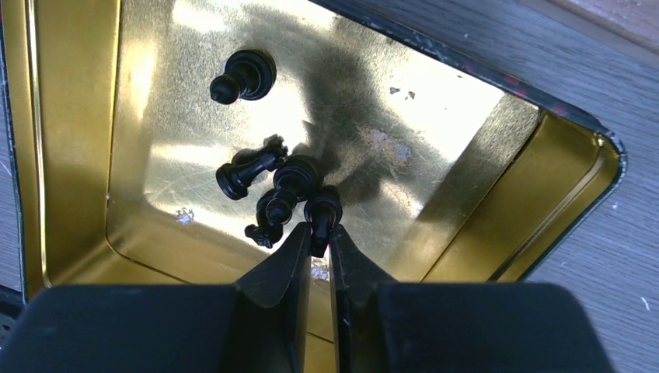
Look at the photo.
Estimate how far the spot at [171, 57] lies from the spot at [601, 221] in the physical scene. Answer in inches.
7.8
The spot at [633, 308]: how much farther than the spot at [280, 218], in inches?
1.2
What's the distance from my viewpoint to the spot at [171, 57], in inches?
5.5
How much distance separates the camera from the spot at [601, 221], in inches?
5.8
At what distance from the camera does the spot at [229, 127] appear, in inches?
5.9
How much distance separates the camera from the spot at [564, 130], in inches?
4.4
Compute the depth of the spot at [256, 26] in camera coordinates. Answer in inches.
5.1
